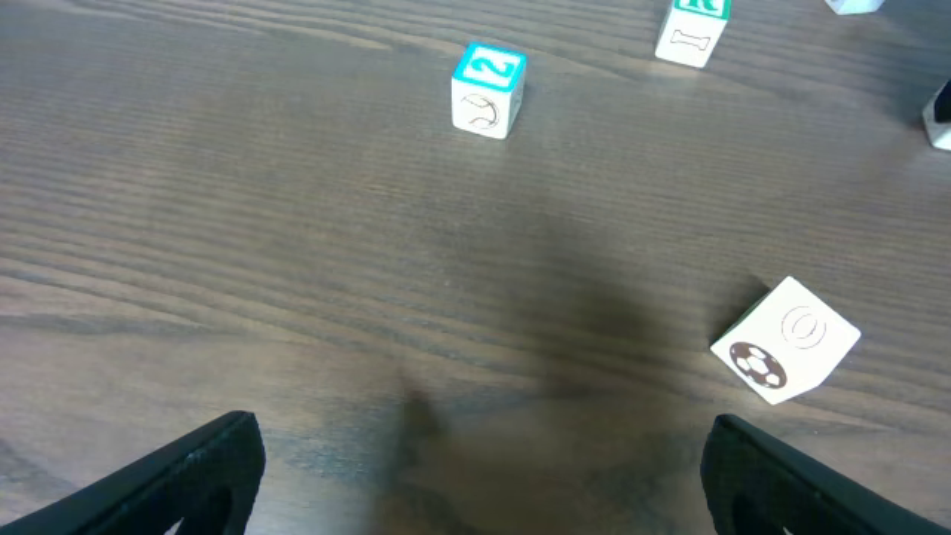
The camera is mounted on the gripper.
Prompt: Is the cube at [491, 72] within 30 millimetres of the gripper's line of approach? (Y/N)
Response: N

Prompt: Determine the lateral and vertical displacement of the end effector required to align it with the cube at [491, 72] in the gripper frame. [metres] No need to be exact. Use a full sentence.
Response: To line the gripper up with the cube at [491, 72] in its own frame, it should move 0.01 metres right and 0.06 metres up.

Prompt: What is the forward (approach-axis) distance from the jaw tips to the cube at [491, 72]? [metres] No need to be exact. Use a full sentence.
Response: Along where the gripper points, the separation between its tips and the cube at [491, 72] is 0.17 metres.

